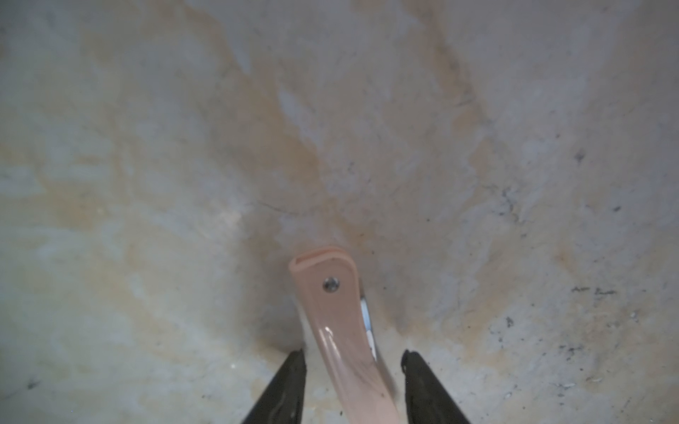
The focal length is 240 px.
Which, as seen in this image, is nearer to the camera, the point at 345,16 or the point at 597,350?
the point at 345,16

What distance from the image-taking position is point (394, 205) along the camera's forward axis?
0.083 metres

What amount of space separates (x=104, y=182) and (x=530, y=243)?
149mm

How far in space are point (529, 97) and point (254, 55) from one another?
0.279 feet

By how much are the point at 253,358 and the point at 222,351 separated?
0.012 meters

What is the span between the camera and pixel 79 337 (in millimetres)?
81

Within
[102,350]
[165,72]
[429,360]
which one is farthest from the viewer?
[429,360]

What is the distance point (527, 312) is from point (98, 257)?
17.1 centimetres

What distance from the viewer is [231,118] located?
66 millimetres

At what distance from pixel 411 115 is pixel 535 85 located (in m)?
0.042

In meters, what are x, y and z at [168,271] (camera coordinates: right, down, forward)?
(-0.059, 0.015, 0.078)

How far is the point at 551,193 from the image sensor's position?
0.092 metres

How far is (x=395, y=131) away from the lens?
0.074 m

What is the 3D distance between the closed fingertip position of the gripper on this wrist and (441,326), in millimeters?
45

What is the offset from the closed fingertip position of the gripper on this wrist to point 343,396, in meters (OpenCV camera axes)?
(-0.002, 0.018, 0.005)

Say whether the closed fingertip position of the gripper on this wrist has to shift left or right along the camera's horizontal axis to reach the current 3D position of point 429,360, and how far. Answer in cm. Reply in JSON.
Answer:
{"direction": "right", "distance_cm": 3.9}

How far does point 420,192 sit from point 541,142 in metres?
0.046

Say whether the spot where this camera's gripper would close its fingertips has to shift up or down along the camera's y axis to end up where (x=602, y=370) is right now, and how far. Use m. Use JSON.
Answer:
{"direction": "down", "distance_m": 0.033}

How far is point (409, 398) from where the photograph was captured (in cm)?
8.5

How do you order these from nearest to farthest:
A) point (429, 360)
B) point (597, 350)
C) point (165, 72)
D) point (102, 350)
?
point (165, 72), point (102, 350), point (429, 360), point (597, 350)

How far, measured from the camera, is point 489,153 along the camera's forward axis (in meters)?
0.082

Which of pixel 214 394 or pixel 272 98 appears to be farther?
pixel 214 394

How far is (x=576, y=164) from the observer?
3.52 inches

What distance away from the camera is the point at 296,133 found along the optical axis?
2.75 inches

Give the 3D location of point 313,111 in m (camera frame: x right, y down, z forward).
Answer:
(-0.009, -0.030, 0.069)

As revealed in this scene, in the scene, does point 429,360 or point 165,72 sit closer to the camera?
point 165,72

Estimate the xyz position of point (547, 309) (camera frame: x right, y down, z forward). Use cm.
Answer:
(9.8, 3.9, 11.5)
